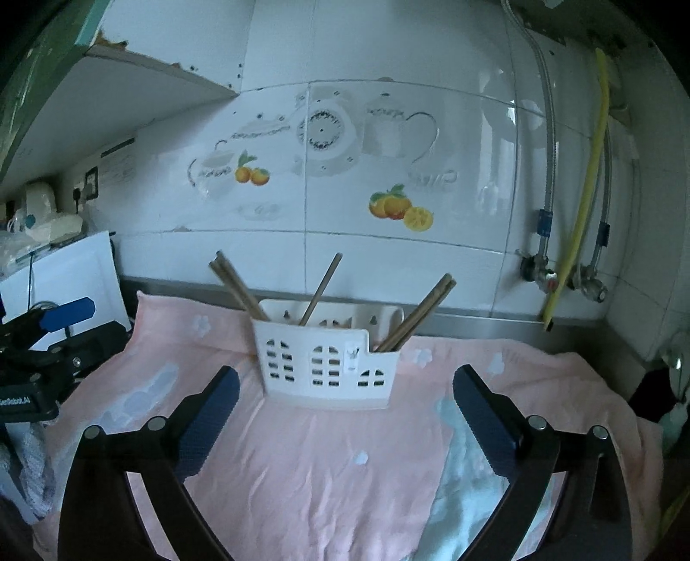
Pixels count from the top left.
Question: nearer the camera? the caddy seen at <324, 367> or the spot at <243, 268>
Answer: The caddy seen at <324, 367>.

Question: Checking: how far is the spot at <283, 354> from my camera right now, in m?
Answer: Approximately 0.335 meters.

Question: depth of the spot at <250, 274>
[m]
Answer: Approximately 0.462 meters.

